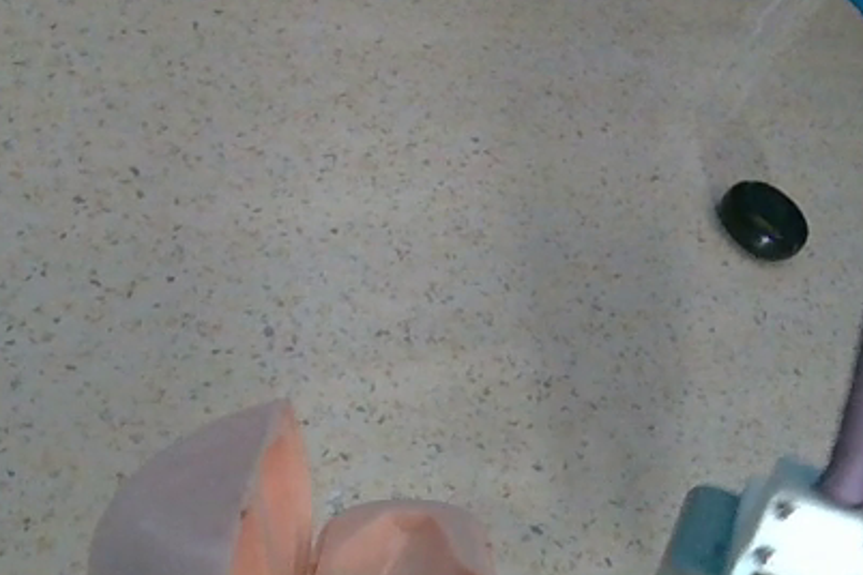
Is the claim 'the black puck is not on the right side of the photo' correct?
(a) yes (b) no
(b) no
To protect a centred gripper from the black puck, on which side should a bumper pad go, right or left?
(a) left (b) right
(b) right
